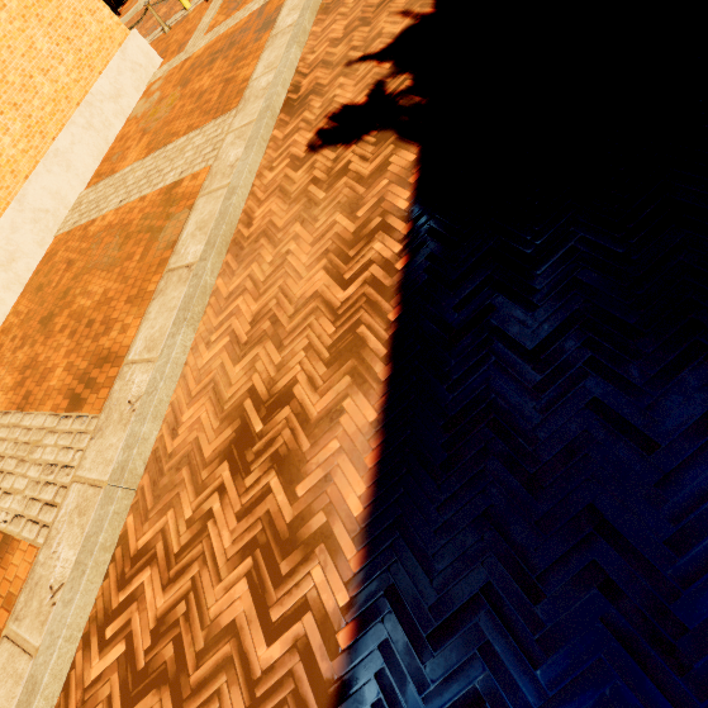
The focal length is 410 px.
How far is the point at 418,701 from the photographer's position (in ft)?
6.53

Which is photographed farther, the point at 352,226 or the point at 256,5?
the point at 256,5

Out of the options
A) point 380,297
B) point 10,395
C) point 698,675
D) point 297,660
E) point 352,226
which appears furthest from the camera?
point 10,395

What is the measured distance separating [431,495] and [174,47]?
44.4ft

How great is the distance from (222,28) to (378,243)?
354 inches

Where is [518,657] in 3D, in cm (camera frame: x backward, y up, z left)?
(-187, -134, -73)

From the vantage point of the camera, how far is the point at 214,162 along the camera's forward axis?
567cm

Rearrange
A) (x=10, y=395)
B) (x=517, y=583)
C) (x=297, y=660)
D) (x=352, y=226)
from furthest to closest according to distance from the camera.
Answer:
(x=10, y=395) → (x=352, y=226) → (x=297, y=660) → (x=517, y=583)

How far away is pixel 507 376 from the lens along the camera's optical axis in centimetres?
242

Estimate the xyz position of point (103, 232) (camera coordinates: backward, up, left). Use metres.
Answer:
(-6.87, 2.13, 4.37)

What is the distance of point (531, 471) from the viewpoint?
216cm

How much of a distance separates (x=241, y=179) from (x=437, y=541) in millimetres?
4620

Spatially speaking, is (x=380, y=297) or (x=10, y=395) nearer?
(x=380, y=297)

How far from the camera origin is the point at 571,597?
1.87m

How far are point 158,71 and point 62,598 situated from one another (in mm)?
11939

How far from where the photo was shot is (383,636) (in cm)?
218

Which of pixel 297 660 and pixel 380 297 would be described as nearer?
pixel 297 660

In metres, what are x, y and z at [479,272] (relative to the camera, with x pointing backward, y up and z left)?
(-2.83, 0.57, -0.87)

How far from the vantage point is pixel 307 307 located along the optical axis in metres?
3.57

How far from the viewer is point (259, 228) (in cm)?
455

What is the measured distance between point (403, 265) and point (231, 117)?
4.78 m

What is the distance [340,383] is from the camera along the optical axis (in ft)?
9.92

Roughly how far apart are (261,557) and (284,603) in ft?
1.08
